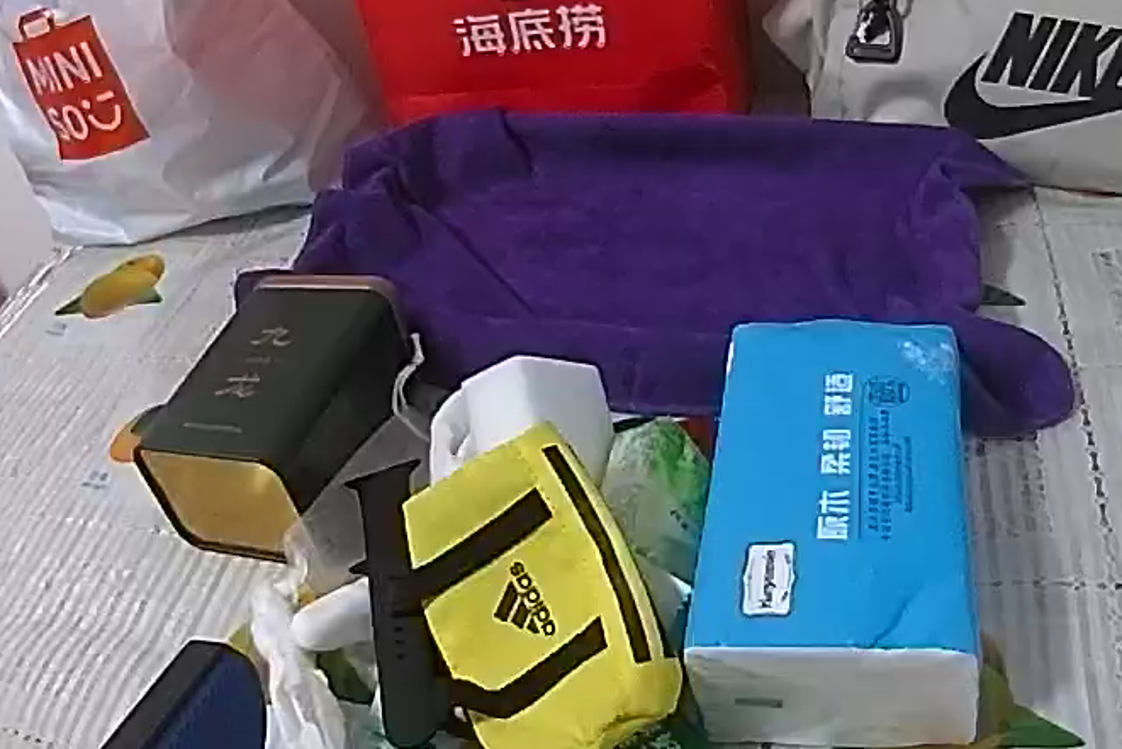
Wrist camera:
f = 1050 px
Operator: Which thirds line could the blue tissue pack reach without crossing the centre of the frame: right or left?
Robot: right
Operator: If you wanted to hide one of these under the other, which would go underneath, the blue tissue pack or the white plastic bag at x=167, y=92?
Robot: the blue tissue pack
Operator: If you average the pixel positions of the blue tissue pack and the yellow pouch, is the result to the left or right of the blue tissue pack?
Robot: left
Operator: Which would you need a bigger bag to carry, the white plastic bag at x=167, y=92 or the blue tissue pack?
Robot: the white plastic bag
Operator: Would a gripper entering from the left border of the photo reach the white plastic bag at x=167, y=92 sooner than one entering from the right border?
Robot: yes
